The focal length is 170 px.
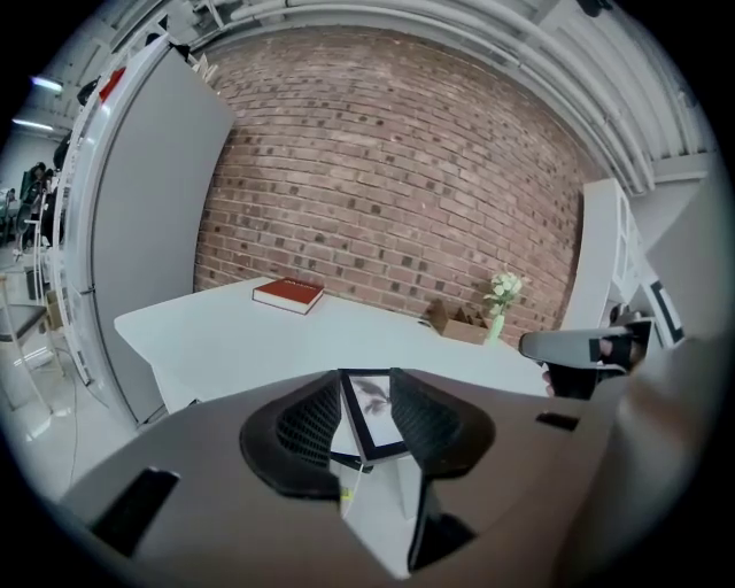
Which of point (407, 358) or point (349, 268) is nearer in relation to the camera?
point (407, 358)

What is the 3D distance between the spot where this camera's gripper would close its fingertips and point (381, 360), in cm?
26.0

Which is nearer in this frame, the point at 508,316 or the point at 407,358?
the point at 407,358

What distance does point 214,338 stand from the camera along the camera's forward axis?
24.2 cm

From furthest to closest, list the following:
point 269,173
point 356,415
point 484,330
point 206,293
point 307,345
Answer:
point 269,173 > point 484,330 > point 206,293 > point 307,345 > point 356,415

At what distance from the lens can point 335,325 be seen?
0.458 meters

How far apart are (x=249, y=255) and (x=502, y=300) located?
3.701 ft

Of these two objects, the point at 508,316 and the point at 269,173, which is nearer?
the point at 269,173

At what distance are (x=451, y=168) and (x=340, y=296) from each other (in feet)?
2.497

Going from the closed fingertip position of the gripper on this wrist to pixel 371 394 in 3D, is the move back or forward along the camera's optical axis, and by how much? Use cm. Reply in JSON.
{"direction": "forward", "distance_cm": 11.9}

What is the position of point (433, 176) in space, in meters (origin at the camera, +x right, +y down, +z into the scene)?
(0.295, -0.492, 0.638)

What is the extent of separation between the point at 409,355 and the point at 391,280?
0.380m

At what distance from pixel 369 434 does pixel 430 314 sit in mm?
661

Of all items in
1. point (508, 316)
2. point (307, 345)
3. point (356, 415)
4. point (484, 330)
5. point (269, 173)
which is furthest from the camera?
point (508, 316)

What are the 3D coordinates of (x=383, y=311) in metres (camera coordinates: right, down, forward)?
(0.075, 0.089, 0.709)

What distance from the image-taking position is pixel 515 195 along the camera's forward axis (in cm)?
64.6

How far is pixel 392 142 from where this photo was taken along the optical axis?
0.608 meters

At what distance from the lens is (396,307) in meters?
0.745

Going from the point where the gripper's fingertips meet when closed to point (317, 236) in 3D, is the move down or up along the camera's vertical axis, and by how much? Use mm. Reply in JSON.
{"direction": "up", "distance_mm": 278}

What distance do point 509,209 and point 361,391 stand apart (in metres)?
0.998

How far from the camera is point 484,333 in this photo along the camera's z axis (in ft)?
1.889

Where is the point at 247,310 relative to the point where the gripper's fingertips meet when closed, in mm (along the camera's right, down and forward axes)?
(-296, -3, 267)

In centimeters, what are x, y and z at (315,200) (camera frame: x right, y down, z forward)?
(-20.5, -37.3, 65.6)

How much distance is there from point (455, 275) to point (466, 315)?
0.641 feet

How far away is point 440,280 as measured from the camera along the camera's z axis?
72.6 cm

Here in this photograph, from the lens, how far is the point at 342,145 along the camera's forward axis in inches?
23.94

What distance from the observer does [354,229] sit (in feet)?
2.235
